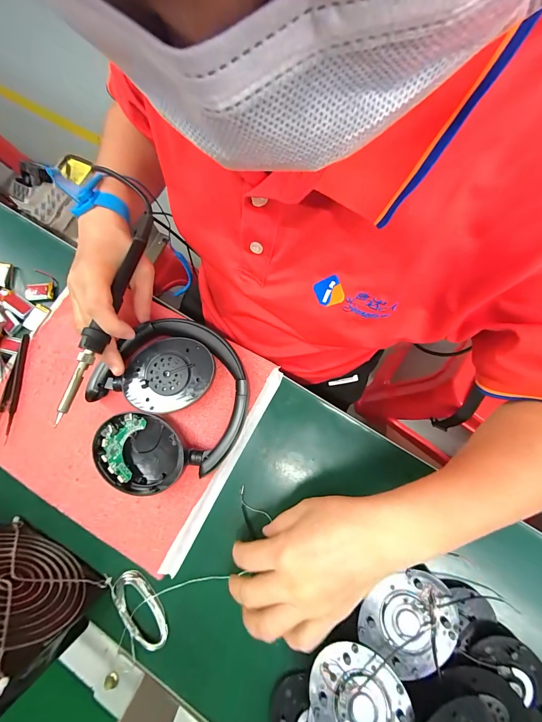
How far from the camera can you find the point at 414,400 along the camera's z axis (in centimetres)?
69.4

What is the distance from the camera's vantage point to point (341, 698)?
232 millimetres

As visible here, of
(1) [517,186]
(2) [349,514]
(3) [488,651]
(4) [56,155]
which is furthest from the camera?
(4) [56,155]

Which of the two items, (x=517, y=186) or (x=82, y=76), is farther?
(x=82, y=76)

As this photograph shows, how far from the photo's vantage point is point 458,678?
0.239 m

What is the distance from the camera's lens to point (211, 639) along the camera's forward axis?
27.5 centimetres

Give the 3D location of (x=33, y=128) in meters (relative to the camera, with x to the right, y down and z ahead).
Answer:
(-0.877, -0.858, 1.084)

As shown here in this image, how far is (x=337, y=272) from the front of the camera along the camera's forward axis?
0.237m

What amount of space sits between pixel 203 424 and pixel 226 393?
0.039 m

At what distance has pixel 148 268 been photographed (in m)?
0.297

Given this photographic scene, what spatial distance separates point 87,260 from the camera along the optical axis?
26.7 centimetres

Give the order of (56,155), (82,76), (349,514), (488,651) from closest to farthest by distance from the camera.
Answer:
(349,514) < (488,651) < (56,155) < (82,76)

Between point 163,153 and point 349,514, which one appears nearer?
point 349,514

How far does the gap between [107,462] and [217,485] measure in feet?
0.359

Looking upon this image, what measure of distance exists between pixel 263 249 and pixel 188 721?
42.0cm

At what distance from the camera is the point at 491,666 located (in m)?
0.245

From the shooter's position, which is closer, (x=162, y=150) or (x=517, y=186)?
(x=517, y=186)

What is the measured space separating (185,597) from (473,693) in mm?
254

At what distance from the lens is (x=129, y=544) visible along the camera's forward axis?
0.937 feet

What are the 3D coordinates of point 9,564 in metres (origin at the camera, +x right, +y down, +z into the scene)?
(-0.222, 0.173, 0.250)

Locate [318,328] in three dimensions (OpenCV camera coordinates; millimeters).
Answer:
(49, -33, 297)

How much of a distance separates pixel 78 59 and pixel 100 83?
0.369 feet

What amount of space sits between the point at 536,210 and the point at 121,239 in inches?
12.48
